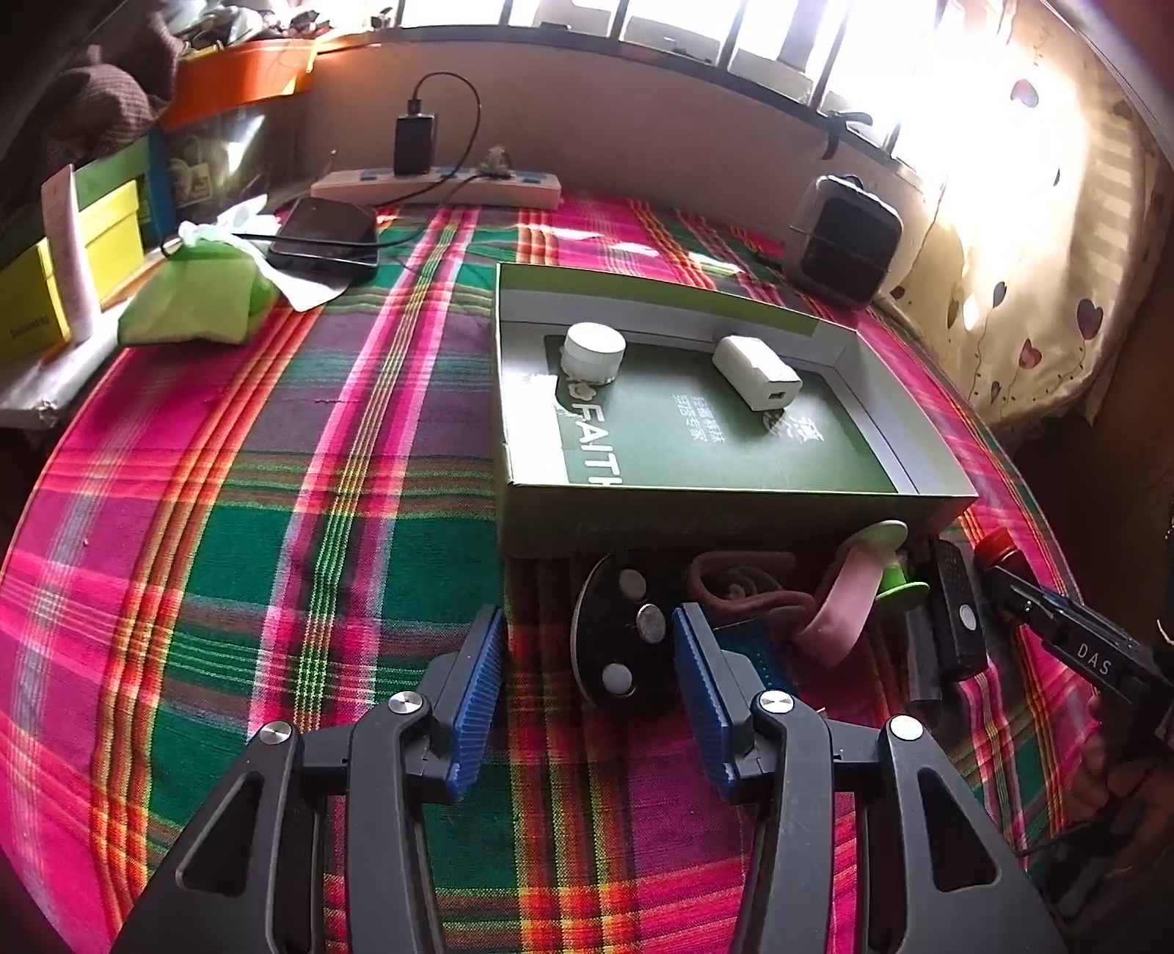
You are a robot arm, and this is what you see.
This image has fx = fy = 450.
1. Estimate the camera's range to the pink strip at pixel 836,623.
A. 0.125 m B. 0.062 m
A
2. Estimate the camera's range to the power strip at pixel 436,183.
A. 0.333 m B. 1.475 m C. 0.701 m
A
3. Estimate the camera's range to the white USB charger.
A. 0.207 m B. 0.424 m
A
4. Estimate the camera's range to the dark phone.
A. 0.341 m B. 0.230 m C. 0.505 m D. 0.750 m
B
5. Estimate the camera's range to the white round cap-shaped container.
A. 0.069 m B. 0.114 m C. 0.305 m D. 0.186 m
D
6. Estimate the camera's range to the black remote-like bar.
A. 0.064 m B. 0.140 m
B
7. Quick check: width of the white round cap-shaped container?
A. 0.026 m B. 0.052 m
A
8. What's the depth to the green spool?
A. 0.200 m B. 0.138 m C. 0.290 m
B
